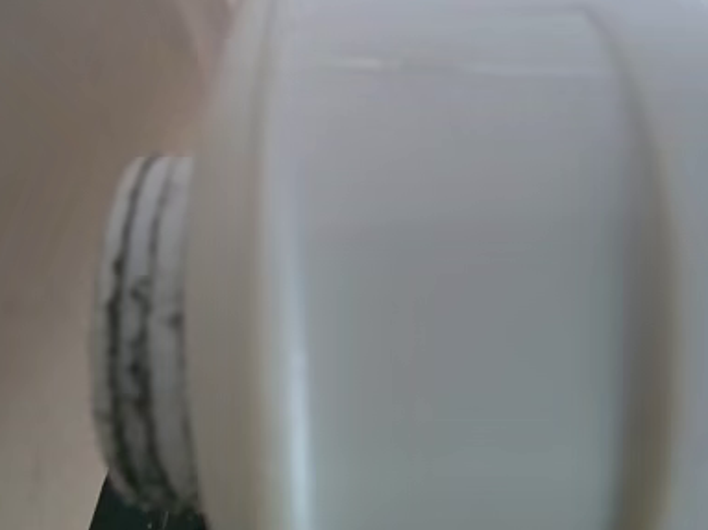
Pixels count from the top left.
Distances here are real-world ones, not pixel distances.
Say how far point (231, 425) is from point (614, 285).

2.7 cm

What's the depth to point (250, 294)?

4.8 cm

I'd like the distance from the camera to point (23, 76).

15.6 cm

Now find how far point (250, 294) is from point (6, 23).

14.1 cm

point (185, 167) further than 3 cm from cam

Yes

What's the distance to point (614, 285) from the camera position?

4.8 cm

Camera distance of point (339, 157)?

5.0 cm

